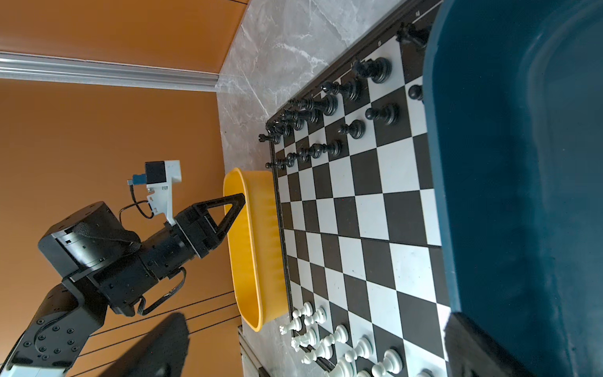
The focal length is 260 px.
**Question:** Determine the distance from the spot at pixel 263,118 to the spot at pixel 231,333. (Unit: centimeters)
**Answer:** 64.2

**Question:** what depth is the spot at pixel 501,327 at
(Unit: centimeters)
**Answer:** 12.5

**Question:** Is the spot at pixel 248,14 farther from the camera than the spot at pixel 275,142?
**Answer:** Yes

